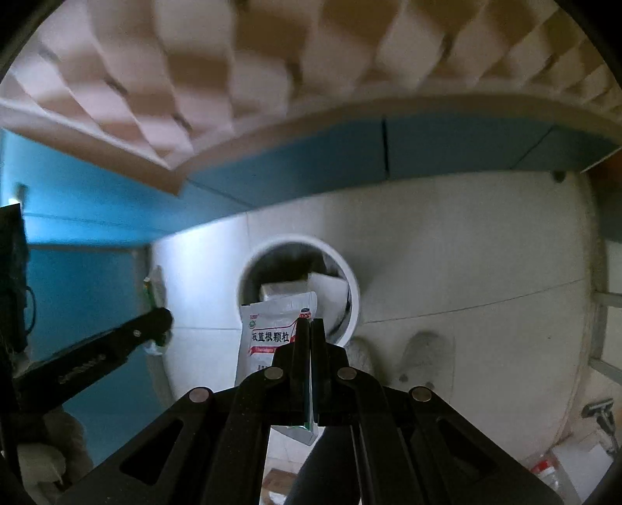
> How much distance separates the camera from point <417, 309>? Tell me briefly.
Approximately 56.8cm.
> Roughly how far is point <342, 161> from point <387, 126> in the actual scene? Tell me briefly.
Close to 13.0cm.
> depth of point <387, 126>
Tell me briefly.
It's 28.3cm away.
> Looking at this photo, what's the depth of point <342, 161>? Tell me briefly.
Its depth is about 40.4cm.
